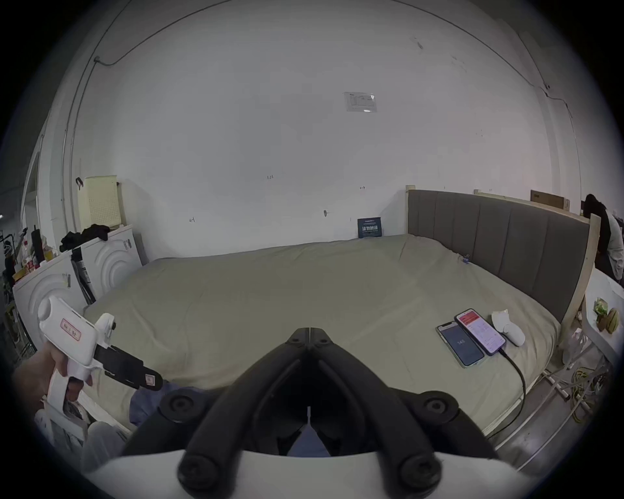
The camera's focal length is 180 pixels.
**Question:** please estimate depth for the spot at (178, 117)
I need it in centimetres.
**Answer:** 93.3 cm

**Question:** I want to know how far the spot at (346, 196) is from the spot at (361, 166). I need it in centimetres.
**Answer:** 23.7 cm

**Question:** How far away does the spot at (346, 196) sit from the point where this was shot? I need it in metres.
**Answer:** 1.216 m

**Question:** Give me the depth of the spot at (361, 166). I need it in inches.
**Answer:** 45.6 in

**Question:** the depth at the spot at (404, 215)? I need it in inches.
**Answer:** 50.3 in

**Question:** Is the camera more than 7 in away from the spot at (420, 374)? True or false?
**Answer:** true

